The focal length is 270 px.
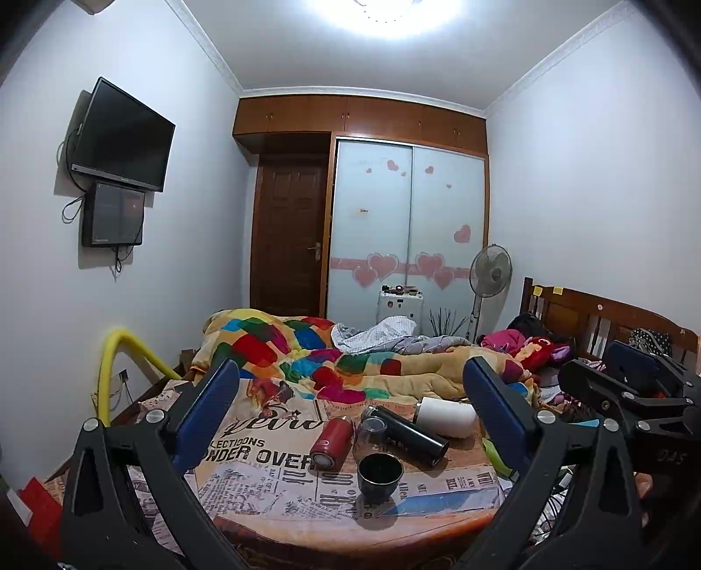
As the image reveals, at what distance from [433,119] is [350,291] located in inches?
74.02

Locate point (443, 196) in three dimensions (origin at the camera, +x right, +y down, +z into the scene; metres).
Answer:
(0.864, -0.815, 2.352)

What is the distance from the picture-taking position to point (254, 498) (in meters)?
0.335

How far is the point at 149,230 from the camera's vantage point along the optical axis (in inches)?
49.56

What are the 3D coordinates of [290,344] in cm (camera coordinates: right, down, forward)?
(-27.5, 27.8, 116.3)

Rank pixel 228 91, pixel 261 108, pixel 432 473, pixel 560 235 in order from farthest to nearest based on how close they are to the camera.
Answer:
1. pixel 261 108
2. pixel 228 91
3. pixel 560 235
4. pixel 432 473

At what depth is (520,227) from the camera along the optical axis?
5.953 feet

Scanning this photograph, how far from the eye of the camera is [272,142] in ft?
8.168

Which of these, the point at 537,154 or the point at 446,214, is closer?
the point at 537,154

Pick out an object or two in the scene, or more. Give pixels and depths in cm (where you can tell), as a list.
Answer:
- fan (491, 272): 189.0 cm
- small black cup (379, 477): 37.3 cm
- white flask (447, 417): 50.8 cm
- black flask (408, 434): 47.5 cm
- clear glass (370, 434)
- red flask (331, 443): 44.0 cm

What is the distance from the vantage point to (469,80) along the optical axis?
1669mm

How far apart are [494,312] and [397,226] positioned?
3.934ft

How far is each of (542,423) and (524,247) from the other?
7.089 ft

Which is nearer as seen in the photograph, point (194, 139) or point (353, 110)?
point (194, 139)

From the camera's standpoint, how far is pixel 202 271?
2.028 m

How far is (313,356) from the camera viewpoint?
44.03 inches

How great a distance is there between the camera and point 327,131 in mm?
2229

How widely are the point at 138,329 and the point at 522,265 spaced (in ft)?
8.758
